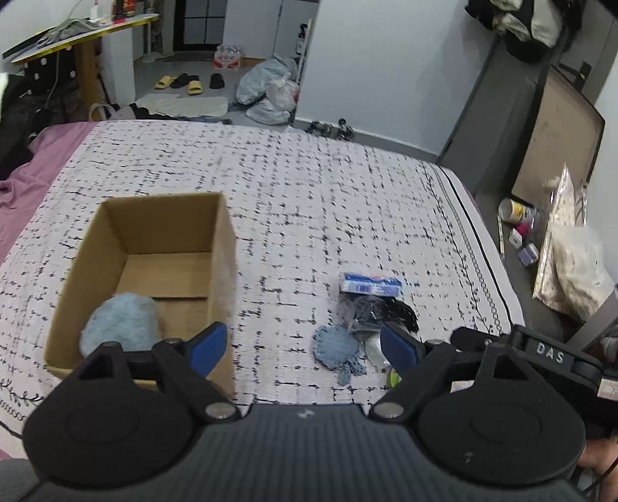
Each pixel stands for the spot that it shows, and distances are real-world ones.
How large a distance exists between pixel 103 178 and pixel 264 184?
311 millimetres

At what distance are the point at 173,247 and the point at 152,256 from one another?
3.6cm

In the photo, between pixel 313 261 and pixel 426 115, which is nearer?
pixel 313 261

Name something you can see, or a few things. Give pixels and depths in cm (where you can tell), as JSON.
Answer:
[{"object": "open cardboard box", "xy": [220, 247], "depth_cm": 25.3}, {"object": "blue knitted cloth", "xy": [336, 348], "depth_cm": 30.3}, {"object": "blue-white packet", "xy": [371, 284], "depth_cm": 33.6}, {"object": "purple sheet", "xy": [35, 162]}, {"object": "bed cover", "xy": [309, 193], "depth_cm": 47.9}]

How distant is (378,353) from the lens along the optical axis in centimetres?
30.5

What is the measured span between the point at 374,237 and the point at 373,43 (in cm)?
122.3

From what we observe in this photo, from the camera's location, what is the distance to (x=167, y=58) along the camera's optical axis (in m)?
2.190

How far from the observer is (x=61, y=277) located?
28.1cm

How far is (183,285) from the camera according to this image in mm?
315

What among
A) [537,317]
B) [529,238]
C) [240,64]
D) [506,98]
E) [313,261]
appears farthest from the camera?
[240,64]

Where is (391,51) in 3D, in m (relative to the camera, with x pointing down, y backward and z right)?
(-1.028, -1.112, 0.432)

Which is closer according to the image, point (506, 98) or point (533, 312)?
point (533, 312)

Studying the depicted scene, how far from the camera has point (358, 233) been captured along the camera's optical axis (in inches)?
17.72

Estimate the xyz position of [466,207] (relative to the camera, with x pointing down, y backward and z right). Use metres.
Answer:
(-0.110, -0.548, 0.351)

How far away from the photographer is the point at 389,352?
0.402 feet

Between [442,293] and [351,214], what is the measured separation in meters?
0.198

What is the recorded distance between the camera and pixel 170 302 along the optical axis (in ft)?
0.991

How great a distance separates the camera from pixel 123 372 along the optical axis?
2.70 inches
